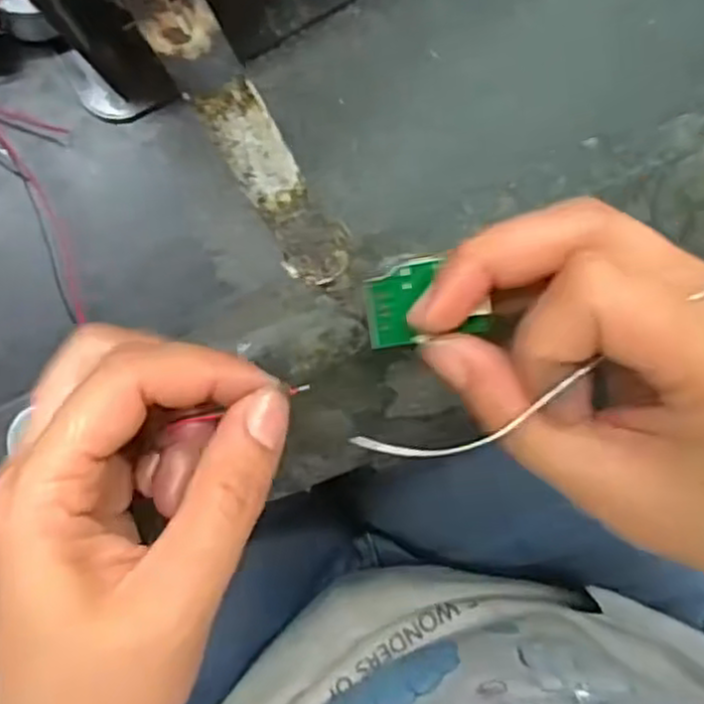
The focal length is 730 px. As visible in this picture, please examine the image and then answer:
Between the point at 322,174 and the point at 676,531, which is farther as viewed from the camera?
the point at 322,174

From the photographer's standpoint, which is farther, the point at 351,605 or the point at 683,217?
the point at 351,605

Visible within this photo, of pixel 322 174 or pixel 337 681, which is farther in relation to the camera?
pixel 337 681

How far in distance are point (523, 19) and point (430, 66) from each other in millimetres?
37

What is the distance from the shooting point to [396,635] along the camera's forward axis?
376 mm

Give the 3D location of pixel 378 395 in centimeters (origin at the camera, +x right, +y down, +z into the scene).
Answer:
(0.8, 1.3, 25.4)

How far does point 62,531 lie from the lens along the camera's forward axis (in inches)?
6.74

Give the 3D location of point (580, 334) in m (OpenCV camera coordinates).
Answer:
(0.051, -0.005, 0.173)

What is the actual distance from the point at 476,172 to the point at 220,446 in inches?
5.10

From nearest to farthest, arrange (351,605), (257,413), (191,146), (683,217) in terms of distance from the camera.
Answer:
(257,413)
(191,146)
(683,217)
(351,605)

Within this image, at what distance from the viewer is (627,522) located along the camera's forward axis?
0.669 feet

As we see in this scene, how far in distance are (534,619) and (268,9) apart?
283 millimetres

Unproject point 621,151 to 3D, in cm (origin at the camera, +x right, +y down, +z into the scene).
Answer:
(9.1, -7.0, 25.2)

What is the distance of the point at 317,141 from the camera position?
0.241m

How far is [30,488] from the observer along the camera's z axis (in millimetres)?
170

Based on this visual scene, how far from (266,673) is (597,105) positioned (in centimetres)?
31.5

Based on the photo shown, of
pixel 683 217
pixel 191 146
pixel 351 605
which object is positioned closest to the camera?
pixel 191 146

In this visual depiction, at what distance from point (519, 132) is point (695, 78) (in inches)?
2.54

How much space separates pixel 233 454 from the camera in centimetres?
18.1

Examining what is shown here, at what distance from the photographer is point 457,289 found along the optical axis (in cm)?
19.1

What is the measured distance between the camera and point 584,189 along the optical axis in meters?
0.250

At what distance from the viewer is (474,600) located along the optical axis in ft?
1.250

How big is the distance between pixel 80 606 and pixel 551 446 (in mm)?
121
